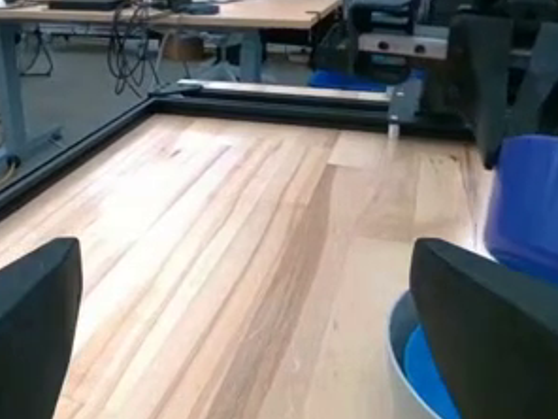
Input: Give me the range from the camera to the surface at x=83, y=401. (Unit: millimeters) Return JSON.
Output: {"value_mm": 332}
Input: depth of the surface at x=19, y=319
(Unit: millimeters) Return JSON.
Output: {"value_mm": 76}
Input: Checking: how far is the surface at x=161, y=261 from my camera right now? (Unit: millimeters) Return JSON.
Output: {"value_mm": 472}
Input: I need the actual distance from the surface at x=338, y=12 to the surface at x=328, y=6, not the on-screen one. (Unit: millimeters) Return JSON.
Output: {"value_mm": 168}
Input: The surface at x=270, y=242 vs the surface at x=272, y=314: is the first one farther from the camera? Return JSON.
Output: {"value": true}
